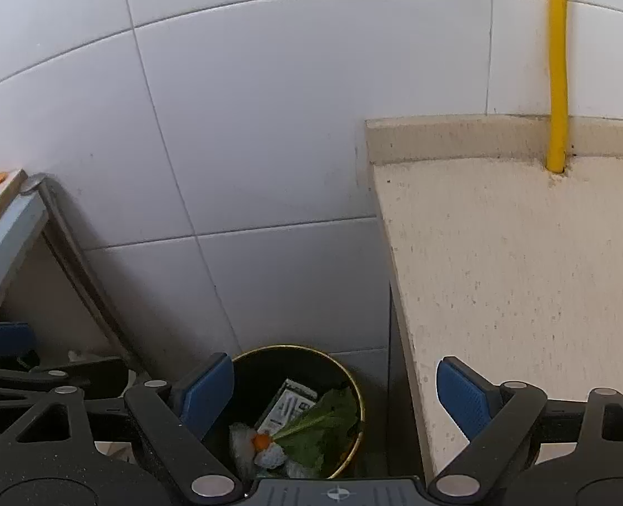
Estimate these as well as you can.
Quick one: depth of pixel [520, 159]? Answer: Roughly 379 mm.
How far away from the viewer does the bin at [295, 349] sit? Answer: Estimated at 576 mm.
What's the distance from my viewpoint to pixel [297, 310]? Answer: Estimated at 558 mm.
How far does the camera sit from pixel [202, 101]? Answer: Maybe 370 mm.
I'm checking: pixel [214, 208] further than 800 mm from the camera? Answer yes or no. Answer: no
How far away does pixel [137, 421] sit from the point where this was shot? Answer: I'd estimate 74 mm.
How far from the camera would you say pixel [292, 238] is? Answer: The camera is 480 mm from pixel [292, 238].
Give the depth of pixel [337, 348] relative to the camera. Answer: 611 mm, roughly.
